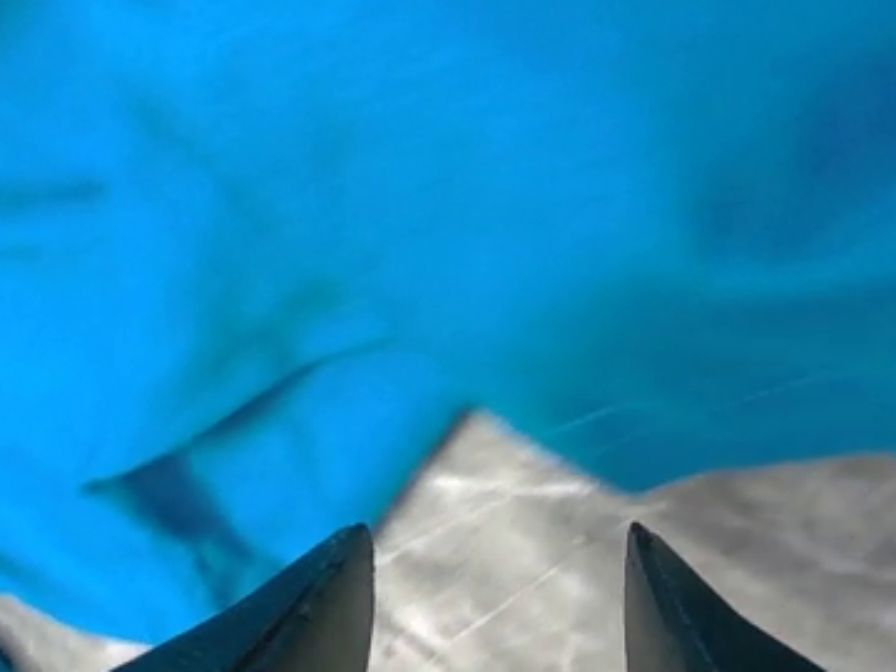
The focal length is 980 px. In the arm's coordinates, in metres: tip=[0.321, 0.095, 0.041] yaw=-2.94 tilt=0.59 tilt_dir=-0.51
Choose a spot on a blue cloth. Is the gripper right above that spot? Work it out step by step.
Blue cloth: pixel (158, 172)
Spot straight below the gripper: (571, 468)
Error right in the picture ≈ -0.075 m
Error up in the picture ≈ 0.046 m
Picture right, in the arm's axes = (cos(yaw), sin(yaw)) = (cos(-2.94), sin(-2.94)) = (-0.980, -0.200)
Picture up, in the arm's axes = (-sin(yaw), cos(yaw)) = (0.200, -0.980)
Move = error right × picture right + error up × picture up = -0.075 × (-0.980, -0.200) + 0.046 × (0.200, -0.980) = (0.083, -0.030) m
Goal = tip + move = (0.321, 0.095) + (0.083, -0.030) = (0.404, 0.065) m
Length of the move = √(0.083² + (-0.030)²) = 0.088 m
Lined up (within 0.02 m)? 0.088 ≥ 0.02, so no
